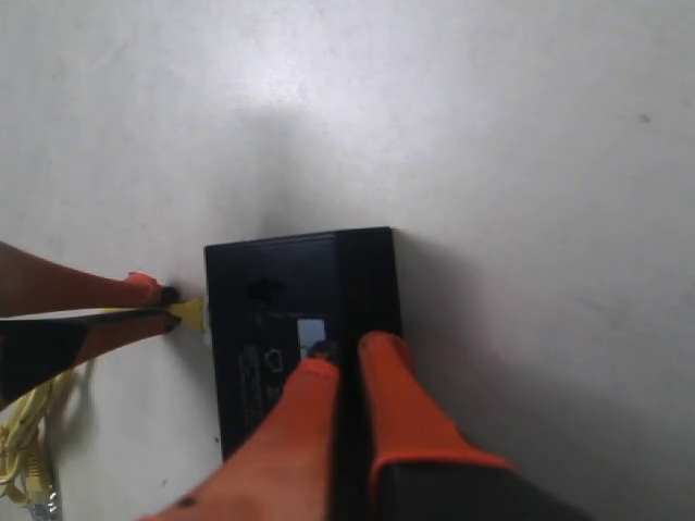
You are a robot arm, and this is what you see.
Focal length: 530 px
**Range to the box? I need it in cm. Roughly is fine. Answer 'absent' if you can't see it.**
13 centimetres

